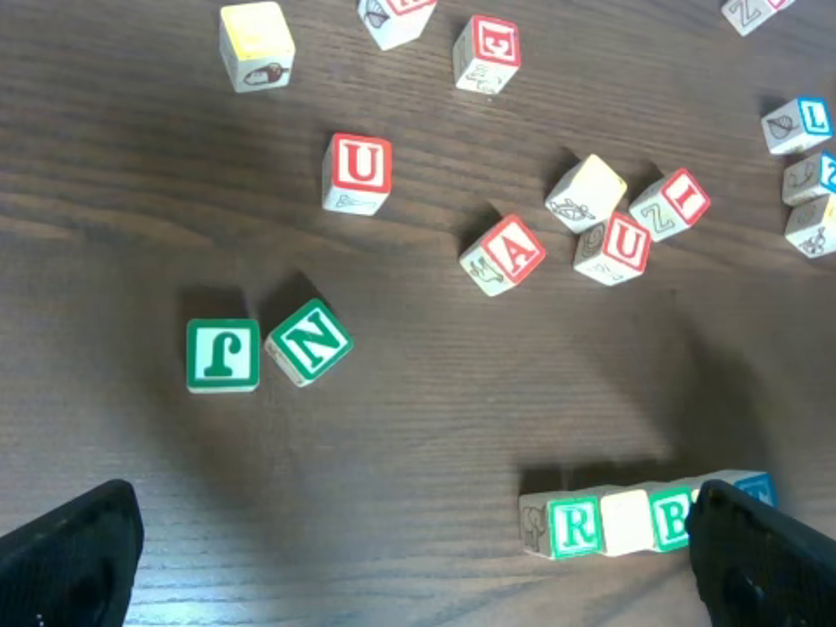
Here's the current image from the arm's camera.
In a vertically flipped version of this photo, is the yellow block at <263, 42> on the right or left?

left

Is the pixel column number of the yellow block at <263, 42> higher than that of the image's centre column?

no

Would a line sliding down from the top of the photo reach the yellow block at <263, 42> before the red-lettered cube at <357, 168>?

yes

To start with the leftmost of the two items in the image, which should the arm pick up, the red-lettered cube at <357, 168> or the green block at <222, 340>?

the green block

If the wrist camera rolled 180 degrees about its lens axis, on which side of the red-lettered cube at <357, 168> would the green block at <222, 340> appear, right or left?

right

